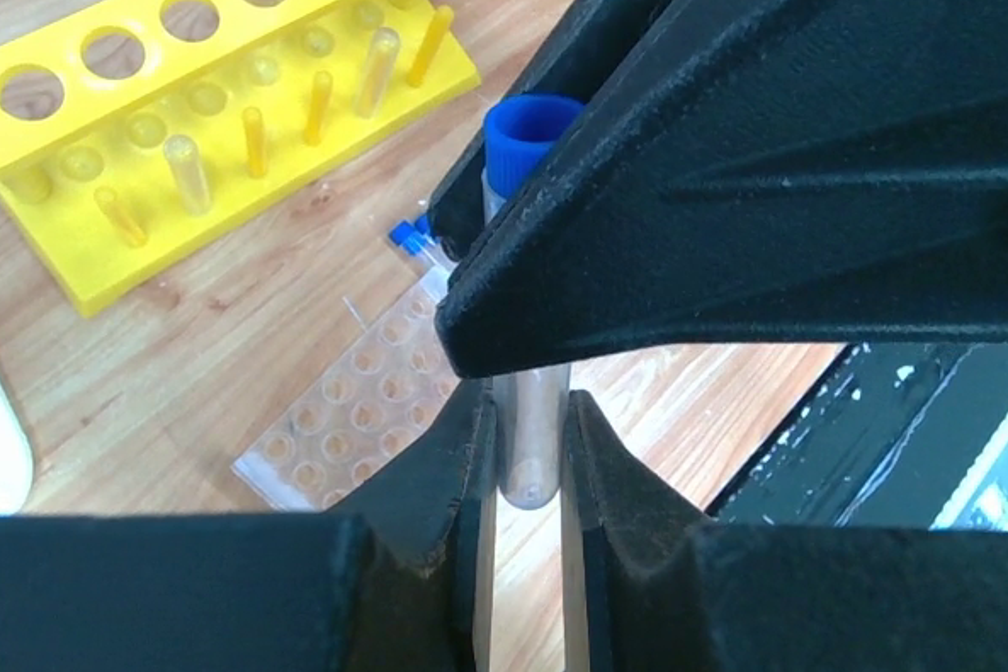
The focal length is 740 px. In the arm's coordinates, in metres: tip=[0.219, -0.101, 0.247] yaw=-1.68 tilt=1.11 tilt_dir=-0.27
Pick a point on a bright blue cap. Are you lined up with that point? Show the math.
Bright blue cap: at (529, 119)
Going straight down, the gripper lands at: (531, 396)
Offset right in the image ≈ -0.021 m
Offset up in the image ≈ 0.027 m
Image right, in the arm's axes = (cos(yaw), sin(yaw)) = (cos(-1.68), sin(-1.68)) = (-0.109, -0.994)
Image up, in the arm's axes = (-sin(yaw), cos(yaw)) = (0.994, -0.109)
Move = offset right × image right + offset up × image up = -0.021 × (-0.109, -0.994) + 0.027 × (0.994, -0.109) = (0.029, 0.018) m
Target = tip + move = (0.219, -0.101) + (0.029, 0.018) = (0.248, -0.083) m
Distance to move = √(0.029² + 0.018²) = 0.034 m
Lined up (within 0.02 m)? 0.034 ≥ 0.02, so no
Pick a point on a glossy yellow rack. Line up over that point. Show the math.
Glossy yellow rack: at (138, 160)
Going straight down, the gripper lands at: (531, 396)
Offset right in the image ≈ -0.128 m
Offset up in the image ≈ 0.122 m
Image right, in the arm's axes = (cos(yaw), sin(yaw)) = (cos(-1.68), sin(-1.68)) = (-0.109, -0.994)
Image up, in the arm's axes = (-sin(yaw), cos(yaw)) = (0.994, -0.109)
Move = offset right × image right + offset up × image up = -0.128 × (-0.109, -0.994) + 0.122 × (0.994, -0.109) = (0.135, 0.114) m
Target = tip + move = (0.219, -0.101) + (0.135, 0.114) = (0.354, 0.013) m
Distance to move = √(0.135² + 0.114²) = 0.177 m
Lined up to begin with (within 0.02 m)? 0.177 ≥ 0.02, so no
